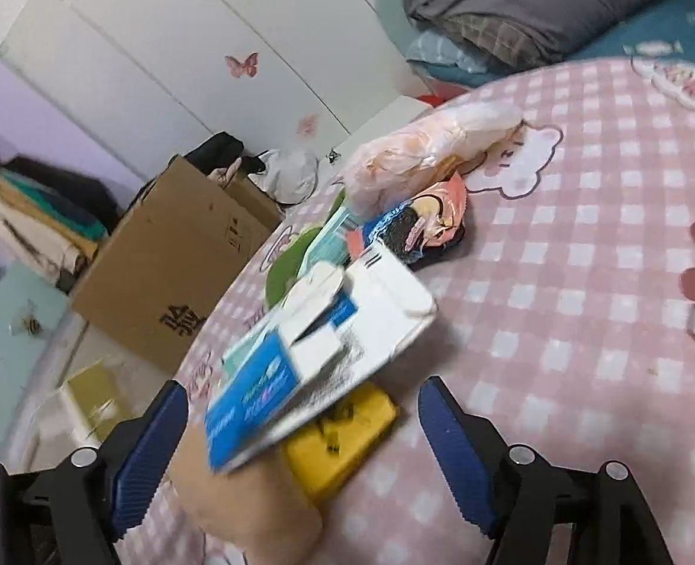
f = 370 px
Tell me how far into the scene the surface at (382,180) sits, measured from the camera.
20.4 centimetres.

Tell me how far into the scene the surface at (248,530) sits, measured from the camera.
12.8 centimetres.

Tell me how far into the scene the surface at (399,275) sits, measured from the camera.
14.5 centimetres.

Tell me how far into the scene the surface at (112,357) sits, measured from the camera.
85.3 centimetres.

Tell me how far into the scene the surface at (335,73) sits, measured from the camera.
122.0 centimetres.

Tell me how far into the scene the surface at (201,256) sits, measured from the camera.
78.6 centimetres.

